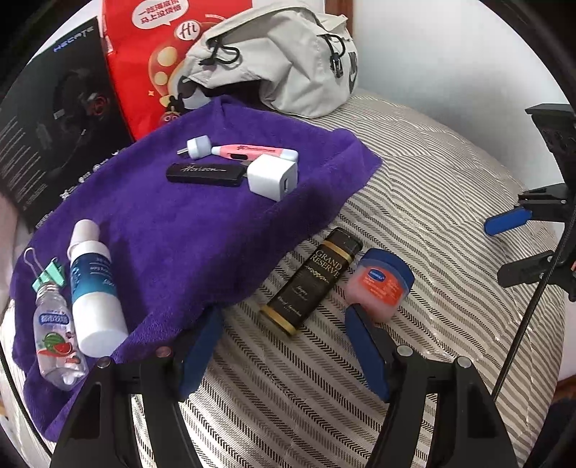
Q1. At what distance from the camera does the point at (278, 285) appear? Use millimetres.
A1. Depth: 133 mm.

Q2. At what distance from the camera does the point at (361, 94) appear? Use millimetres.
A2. Depth: 360 mm.

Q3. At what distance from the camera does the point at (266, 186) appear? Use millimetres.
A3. Depth: 157 mm.

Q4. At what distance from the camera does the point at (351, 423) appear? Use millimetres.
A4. Depth: 85 mm.

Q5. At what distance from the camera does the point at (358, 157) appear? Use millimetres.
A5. Depth: 156 mm.

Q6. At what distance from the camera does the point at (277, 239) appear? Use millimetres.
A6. Depth: 125 mm.

